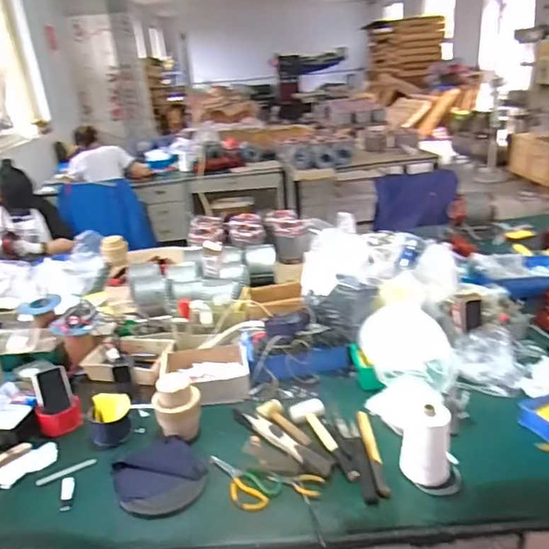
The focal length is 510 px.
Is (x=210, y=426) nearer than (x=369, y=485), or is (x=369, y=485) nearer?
(x=369, y=485)

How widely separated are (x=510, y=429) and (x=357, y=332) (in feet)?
1.55

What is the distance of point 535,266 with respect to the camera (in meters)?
2.01

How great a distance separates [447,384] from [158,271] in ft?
4.10

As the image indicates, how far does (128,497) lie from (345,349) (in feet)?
2.34

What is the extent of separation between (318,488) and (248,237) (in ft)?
4.71

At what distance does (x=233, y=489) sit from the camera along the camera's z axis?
3.599 ft

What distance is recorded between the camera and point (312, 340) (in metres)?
1.48

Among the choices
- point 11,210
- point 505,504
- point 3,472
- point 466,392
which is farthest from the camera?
point 11,210

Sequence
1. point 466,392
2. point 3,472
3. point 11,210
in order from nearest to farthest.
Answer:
point 3,472 → point 466,392 → point 11,210

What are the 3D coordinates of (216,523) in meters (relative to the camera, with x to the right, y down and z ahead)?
(-0.119, 0.517, 1.035)

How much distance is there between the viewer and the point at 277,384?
1.44m

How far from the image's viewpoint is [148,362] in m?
1.52

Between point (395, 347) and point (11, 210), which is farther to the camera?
point (11, 210)

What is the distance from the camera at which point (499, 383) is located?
139.3 centimetres

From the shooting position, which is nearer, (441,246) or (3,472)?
(3,472)

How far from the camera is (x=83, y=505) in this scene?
1.06 m

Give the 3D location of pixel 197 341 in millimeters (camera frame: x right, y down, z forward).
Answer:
(-253, 222, 1669)

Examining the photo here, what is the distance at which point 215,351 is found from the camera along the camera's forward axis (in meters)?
1.58

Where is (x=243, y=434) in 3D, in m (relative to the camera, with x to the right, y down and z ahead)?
(-0.077, 0.396, 1.244)

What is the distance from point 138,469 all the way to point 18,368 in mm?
651

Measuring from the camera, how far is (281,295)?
172.6cm

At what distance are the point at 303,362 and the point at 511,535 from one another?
652mm
